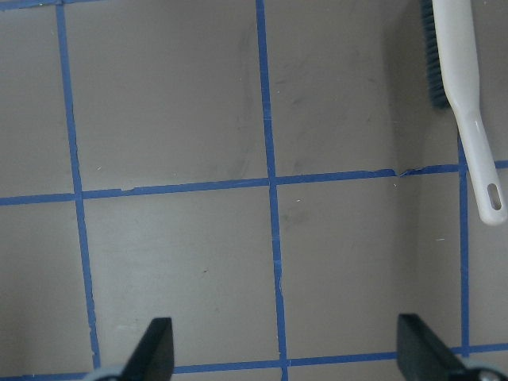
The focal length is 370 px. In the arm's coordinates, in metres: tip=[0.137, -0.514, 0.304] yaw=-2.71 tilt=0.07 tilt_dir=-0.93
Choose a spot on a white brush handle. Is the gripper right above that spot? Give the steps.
White brush handle: pixel (452, 13)
Spot straight below the gripper: (269, 230)
Error right in the image ~ 0.197 m
Error up in the image ~ 0.239 m
Image right, in the arm's axes = (cos(yaw), sin(yaw)) = (cos(-2.71), sin(-2.71)) = (-0.908, -0.418)
Image up, in the arm's axes = (-sin(yaw), cos(yaw)) = (0.418, -0.908)
Move = error right * image right + error up * image up = 0.197 * (-0.908, -0.418) + 0.239 * (0.418, -0.908) = (-0.079, -0.299) m
Goal = tip + move = (0.137, -0.514) + (-0.079, -0.299) = (0.058, -0.813) m
Distance to move = sqrt((-0.079)**2 + (-0.299)**2) = 0.309 m
Lined up (within 0.02 m)? 0.309 >= 0.02, so no
